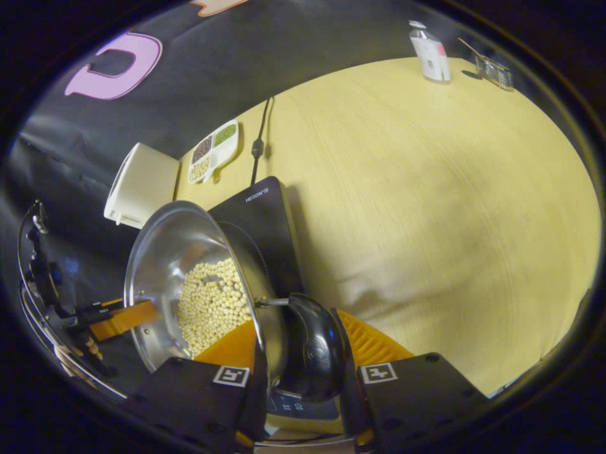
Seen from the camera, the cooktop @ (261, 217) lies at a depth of 22.2 cm.
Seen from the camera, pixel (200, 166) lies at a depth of 39.0 cm.
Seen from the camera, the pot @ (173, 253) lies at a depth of 23.3 cm.
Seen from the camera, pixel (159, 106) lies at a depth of 29.7 cm.
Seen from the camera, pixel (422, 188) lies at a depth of 20.3 cm.
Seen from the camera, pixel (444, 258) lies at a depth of 17.0 cm.
